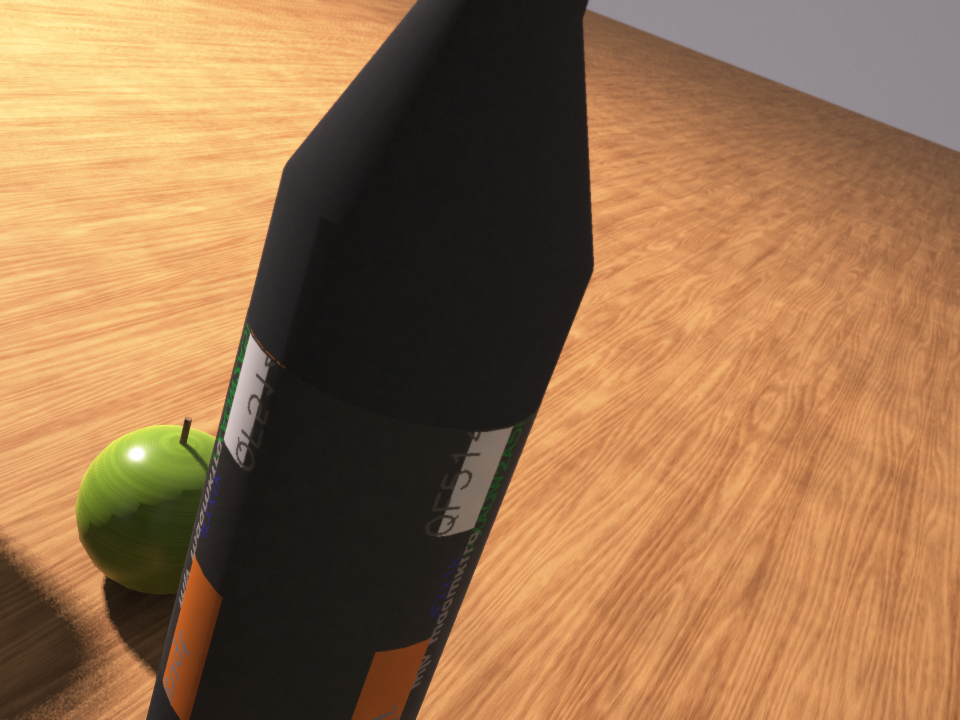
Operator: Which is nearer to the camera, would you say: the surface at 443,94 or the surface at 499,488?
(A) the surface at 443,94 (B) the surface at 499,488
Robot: A
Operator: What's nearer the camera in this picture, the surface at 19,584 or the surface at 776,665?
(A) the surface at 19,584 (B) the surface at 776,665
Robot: A
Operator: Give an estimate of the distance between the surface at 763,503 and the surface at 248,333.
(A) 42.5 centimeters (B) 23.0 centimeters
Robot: A
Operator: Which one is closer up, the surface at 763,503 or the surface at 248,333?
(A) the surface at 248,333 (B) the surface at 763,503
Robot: A
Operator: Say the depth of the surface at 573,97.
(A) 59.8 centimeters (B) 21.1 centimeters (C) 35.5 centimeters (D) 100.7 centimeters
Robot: B
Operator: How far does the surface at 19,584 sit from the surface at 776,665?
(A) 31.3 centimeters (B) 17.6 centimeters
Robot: A
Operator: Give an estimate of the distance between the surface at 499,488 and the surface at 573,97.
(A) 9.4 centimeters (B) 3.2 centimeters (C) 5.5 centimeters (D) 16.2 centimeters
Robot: A
